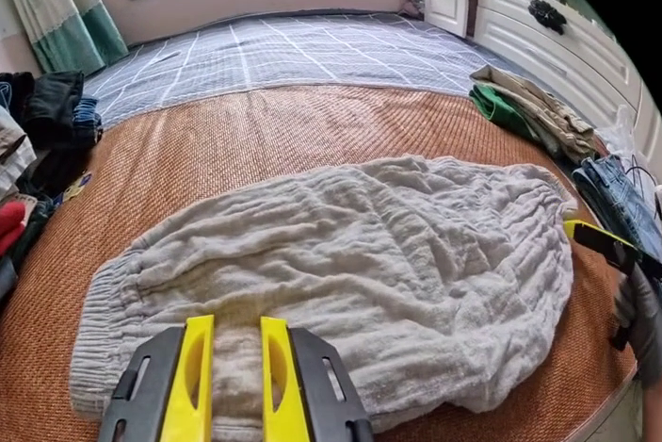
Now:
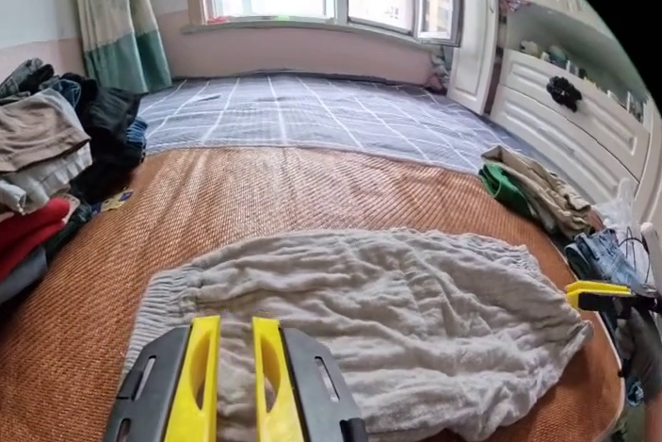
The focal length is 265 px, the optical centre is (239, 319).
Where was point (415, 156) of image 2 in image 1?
[397, 82]
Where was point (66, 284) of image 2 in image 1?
[35, 288]
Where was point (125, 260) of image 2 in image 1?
[87, 250]
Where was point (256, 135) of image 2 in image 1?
[217, 84]
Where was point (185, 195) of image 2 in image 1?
[143, 165]
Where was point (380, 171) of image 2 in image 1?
[359, 100]
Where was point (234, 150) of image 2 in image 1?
[193, 105]
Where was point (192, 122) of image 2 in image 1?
[150, 86]
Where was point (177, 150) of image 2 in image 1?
[134, 118]
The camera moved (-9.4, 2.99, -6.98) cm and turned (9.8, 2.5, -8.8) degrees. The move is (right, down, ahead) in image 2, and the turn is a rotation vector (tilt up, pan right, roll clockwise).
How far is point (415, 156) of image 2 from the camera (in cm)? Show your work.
Match in image 1: (397, 82)
Lens distortion: too large to triangulate
Depth ≈ 127.0 cm
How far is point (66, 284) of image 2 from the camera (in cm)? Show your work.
Match in image 1: (35, 288)
Lens distortion: too large to triangulate
Depth ≈ 70.8 cm
